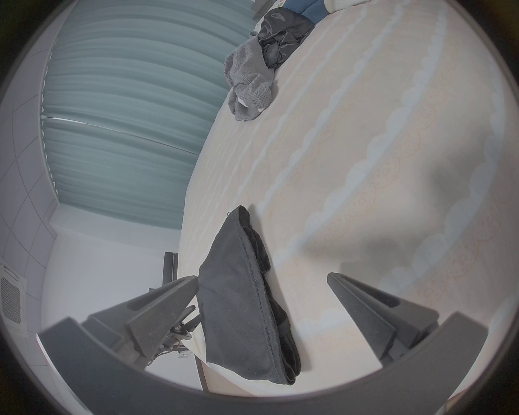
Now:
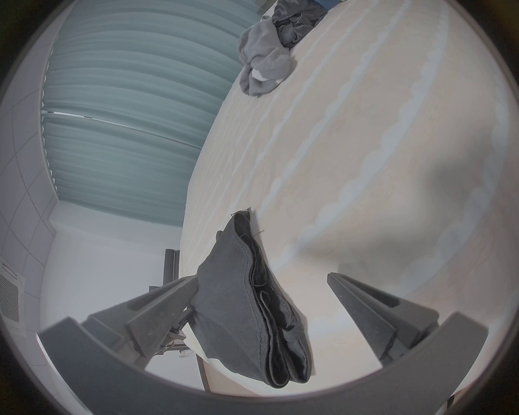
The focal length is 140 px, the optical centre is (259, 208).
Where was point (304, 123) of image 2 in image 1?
[273, 167]
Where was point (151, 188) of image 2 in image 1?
[150, 193]
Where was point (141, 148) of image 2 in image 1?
[140, 154]
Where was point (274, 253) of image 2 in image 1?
hidden
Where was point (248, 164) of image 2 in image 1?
[232, 192]
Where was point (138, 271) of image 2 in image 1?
[138, 273]
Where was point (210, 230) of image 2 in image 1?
[203, 244]
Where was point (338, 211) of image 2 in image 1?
[285, 256]
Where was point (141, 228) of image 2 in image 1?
[141, 231]
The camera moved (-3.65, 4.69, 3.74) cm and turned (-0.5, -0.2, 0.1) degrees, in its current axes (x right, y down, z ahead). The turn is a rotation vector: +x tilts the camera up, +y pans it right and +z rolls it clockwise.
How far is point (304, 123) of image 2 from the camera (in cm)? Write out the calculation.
Same point in image 1: (273, 167)
Lens distortion: too large to triangulate
Estimated depth ≈ 15.5 cm
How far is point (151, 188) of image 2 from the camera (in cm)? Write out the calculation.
Same point in image 1: (150, 193)
Lens distortion: too large to triangulate
Estimated depth ≈ 165.8 cm
